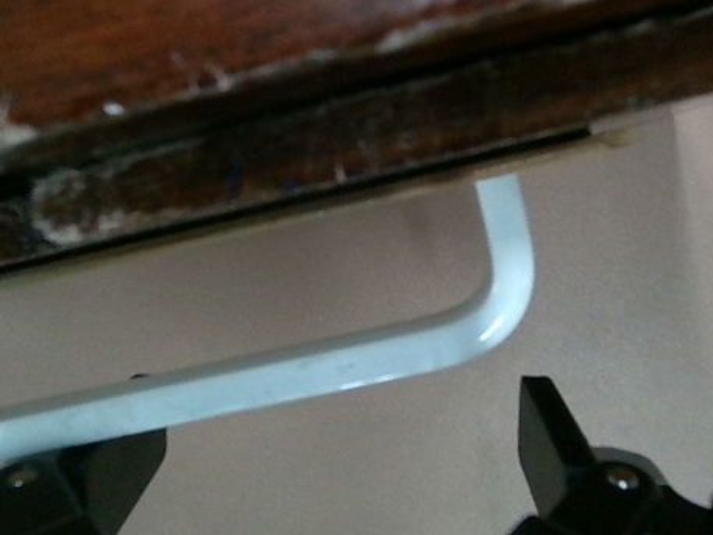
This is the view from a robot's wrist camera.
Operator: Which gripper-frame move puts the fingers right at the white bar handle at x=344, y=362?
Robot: right by 0 inches, up by 1 inch, back by 2 inches
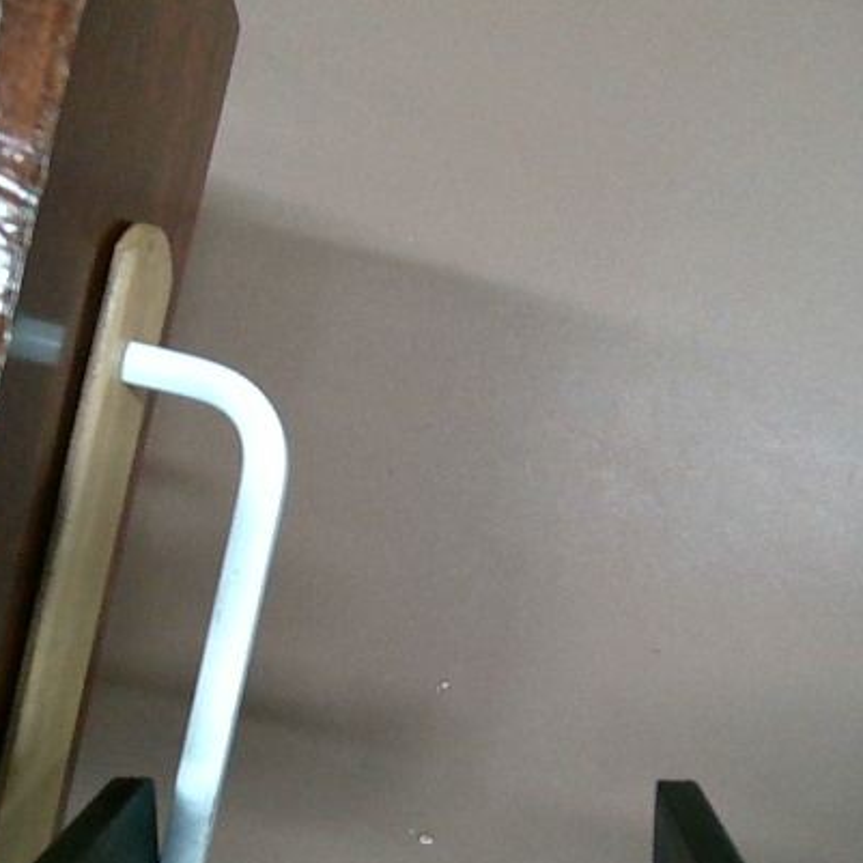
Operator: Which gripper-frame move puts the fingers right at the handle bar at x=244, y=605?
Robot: left by 1 inch, up by 2 inches, back by 1 inch
